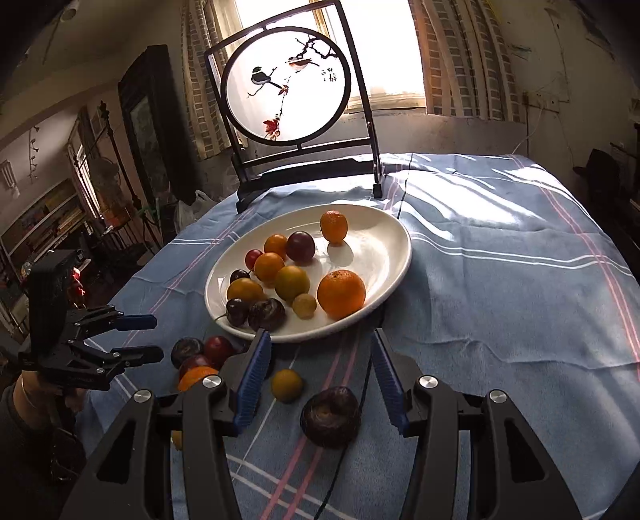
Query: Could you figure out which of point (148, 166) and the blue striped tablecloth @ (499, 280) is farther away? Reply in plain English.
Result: point (148, 166)
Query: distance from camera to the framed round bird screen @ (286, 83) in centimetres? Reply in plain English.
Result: The camera is 41.9 centimeters from the framed round bird screen @ (286, 83).
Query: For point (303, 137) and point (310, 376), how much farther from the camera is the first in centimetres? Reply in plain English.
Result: Just about 29.7 centimeters.
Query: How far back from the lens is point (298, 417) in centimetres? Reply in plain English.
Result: About 16.7 centimeters from the camera.
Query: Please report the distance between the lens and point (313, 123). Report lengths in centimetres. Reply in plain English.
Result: Around 47.4 centimeters.
